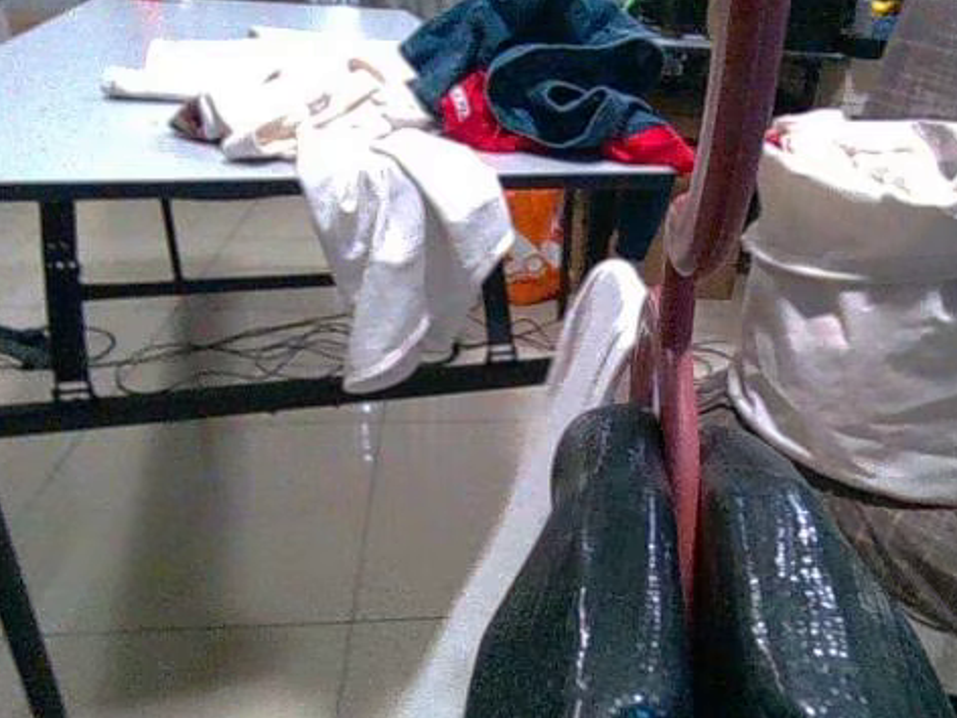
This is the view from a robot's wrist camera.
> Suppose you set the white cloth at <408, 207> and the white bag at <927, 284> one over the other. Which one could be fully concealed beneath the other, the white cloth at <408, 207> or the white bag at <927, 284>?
the white cloth
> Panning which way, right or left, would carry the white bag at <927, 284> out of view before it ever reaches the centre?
left
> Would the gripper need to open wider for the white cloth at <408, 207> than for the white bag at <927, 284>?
no
